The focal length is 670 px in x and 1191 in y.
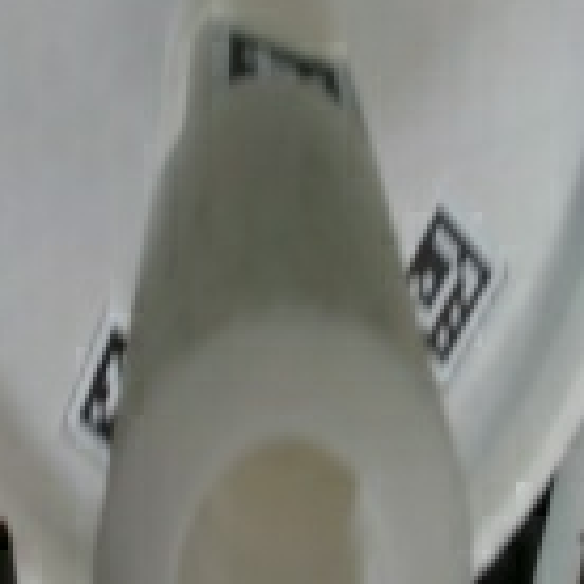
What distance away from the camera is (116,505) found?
7.6 centimetres

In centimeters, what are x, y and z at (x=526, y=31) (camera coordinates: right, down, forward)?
(5.6, -3.5, 16.3)

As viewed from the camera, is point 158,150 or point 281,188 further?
point 158,150

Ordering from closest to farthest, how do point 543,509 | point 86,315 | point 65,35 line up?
1. point 65,35
2. point 86,315
3. point 543,509

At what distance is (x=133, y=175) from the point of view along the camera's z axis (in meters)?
0.162

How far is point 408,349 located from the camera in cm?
7.5

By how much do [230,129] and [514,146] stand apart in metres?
0.105

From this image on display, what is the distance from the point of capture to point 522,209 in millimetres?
176

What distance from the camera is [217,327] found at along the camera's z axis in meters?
0.070

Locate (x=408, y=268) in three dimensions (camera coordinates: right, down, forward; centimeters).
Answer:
(3.0, -0.4, 17.7)

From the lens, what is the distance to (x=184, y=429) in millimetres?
72

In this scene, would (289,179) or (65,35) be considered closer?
(289,179)

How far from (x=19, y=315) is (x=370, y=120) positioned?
0.307 feet

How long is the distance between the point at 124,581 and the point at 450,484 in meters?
0.038

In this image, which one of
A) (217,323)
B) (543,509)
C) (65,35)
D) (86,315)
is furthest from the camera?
(543,509)

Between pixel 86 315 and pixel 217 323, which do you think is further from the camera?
pixel 86 315

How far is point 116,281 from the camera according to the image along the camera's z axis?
16.9cm

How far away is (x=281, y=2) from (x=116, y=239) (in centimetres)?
5.4

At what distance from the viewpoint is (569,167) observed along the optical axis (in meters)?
0.174

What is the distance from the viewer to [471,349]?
186 millimetres

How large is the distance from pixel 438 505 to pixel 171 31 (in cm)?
9.9

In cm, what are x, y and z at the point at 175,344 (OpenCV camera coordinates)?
(-1.3, 0.3, 7.2)
